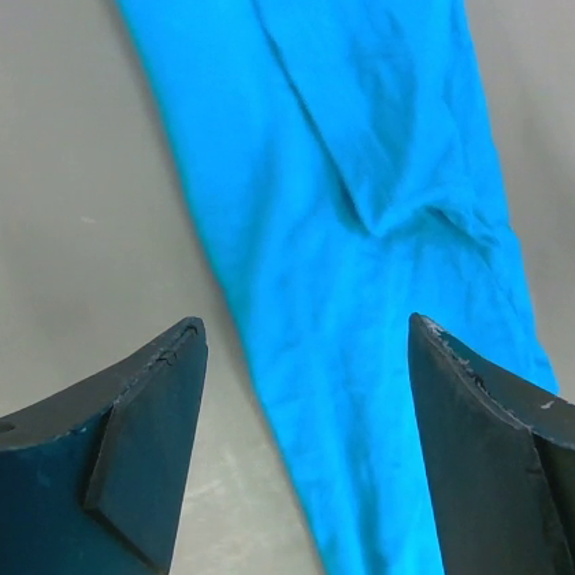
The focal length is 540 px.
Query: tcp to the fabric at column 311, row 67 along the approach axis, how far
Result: 13.4 cm.
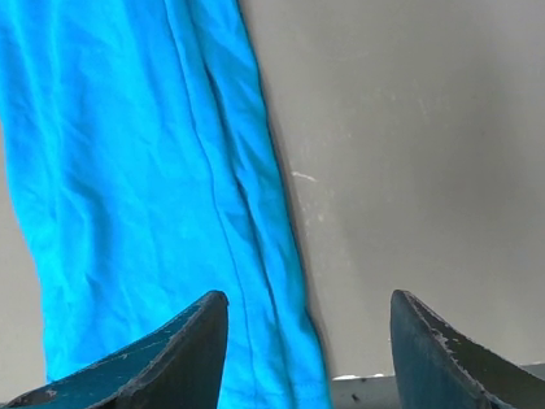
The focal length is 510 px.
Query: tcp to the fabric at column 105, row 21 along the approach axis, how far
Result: 12.9 cm.
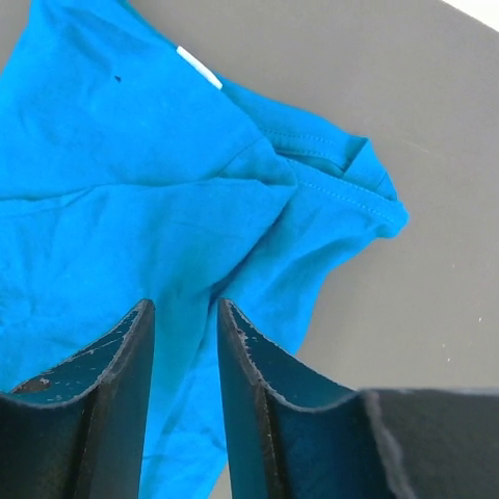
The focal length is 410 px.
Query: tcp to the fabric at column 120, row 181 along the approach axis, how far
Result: 6.6 cm.
